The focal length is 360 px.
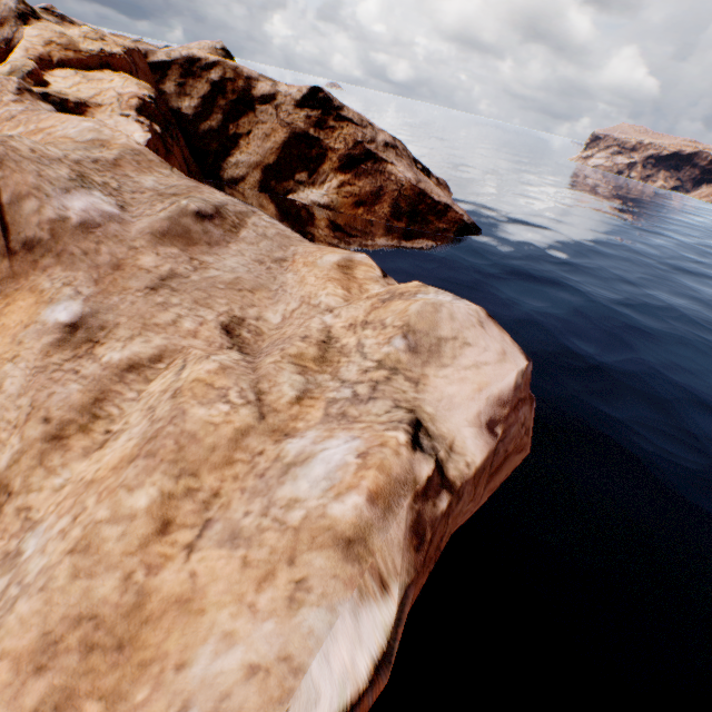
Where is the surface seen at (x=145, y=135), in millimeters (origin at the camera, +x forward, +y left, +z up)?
(23391, 13852, 14509)

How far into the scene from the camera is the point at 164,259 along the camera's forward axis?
8.69m

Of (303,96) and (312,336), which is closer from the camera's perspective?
(312,336)

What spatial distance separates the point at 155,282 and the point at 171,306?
2.73ft

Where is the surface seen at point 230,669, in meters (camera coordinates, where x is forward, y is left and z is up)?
(3.44, 1.21, -3.03)

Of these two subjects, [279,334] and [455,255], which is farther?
[455,255]

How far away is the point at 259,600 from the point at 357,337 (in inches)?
191

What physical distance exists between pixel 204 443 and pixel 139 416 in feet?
5.21

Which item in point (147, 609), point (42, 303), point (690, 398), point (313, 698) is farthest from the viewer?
point (690, 398)

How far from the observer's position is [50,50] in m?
24.5

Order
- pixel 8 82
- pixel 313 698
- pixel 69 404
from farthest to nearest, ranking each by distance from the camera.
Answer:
pixel 8 82 → pixel 69 404 → pixel 313 698

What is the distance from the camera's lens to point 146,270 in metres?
8.41

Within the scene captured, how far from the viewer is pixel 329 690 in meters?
3.21

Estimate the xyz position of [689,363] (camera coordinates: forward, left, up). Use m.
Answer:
(25.19, -23.57, -0.51)

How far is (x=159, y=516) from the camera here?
4.72 meters

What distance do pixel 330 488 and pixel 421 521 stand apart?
3.81ft

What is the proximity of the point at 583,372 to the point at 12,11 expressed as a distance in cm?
5757

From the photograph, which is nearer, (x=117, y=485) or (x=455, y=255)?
(x=117, y=485)

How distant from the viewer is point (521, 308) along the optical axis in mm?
26812

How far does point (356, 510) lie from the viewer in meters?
4.09

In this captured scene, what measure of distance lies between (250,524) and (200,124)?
138ft

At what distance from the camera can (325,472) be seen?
4.57 meters

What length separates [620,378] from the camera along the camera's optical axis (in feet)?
71.6
